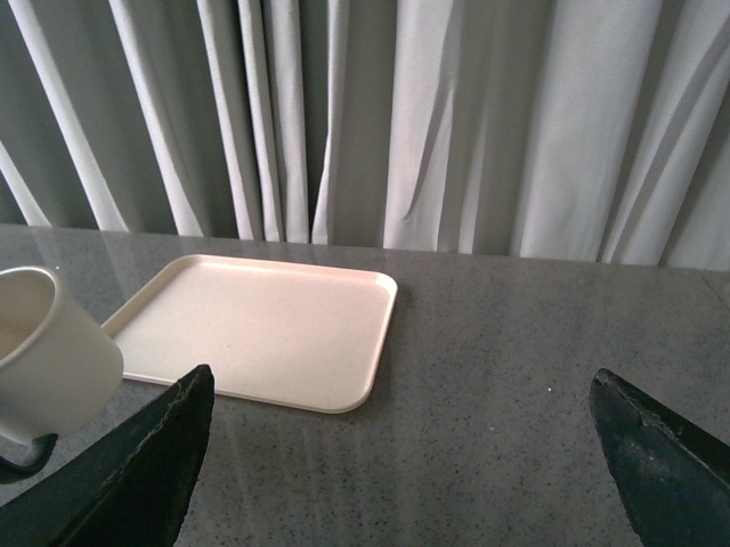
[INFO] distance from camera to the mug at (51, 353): 9 in
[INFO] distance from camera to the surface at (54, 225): 29 in
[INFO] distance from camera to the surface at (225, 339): 19 in
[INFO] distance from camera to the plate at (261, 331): 20 in
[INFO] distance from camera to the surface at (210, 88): 23 in
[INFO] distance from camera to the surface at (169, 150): 24 in
